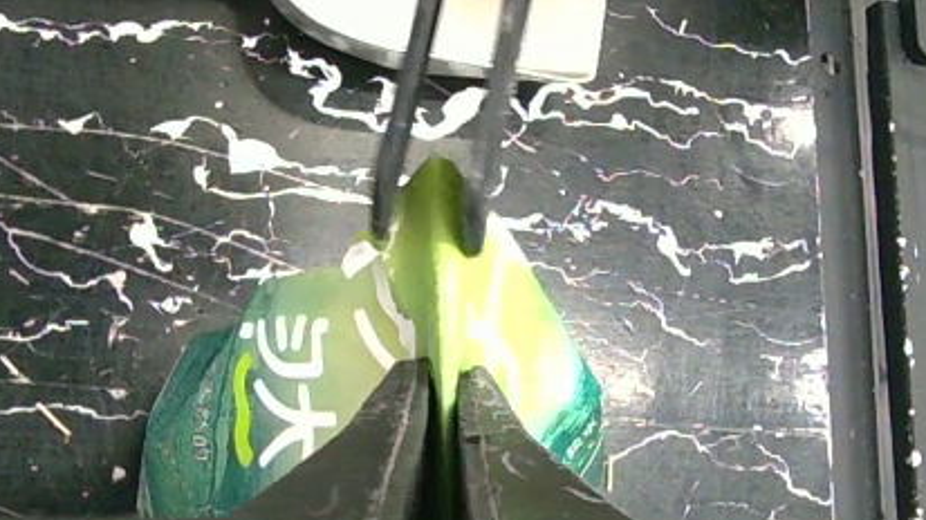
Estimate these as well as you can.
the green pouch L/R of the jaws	Left.
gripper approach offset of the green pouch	1.4 centimetres.
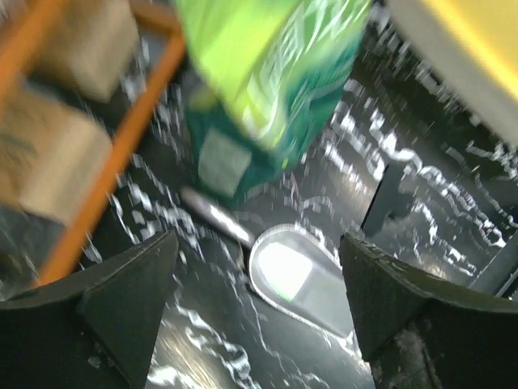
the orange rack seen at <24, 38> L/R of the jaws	Left.
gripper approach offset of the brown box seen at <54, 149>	14.1 centimetres.
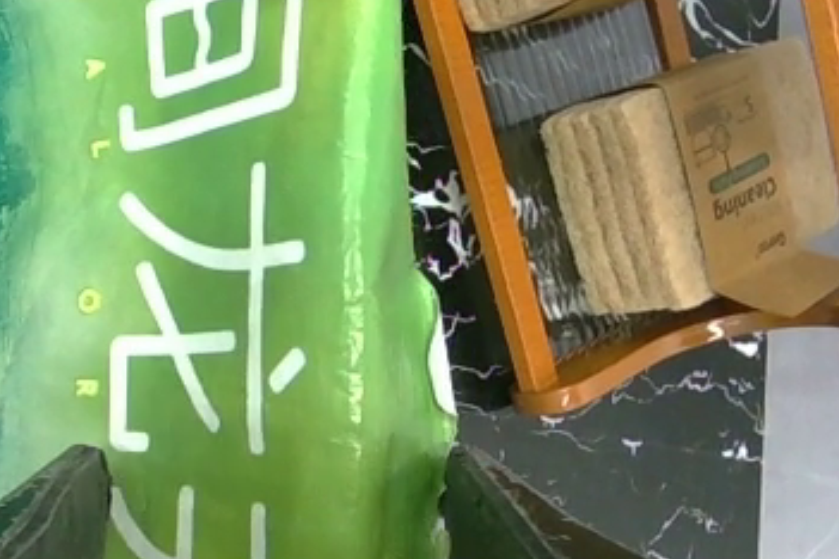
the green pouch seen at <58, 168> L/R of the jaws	Left.
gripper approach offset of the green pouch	4.7 centimetres.
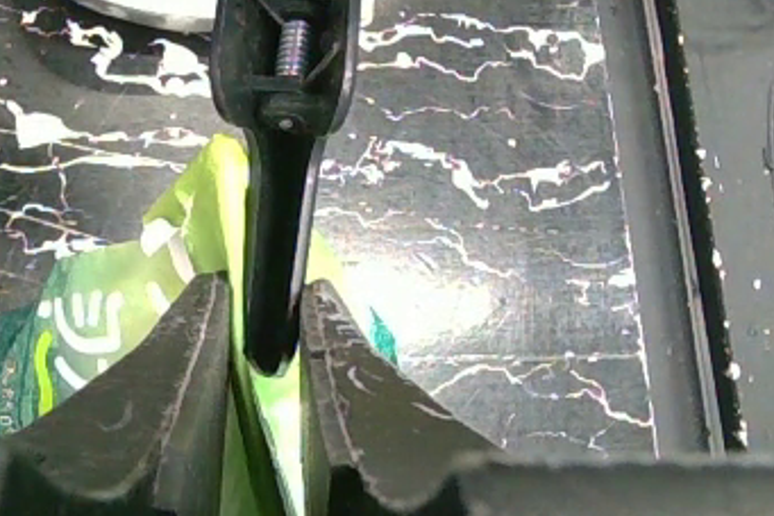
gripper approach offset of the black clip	3.3 centimetres.
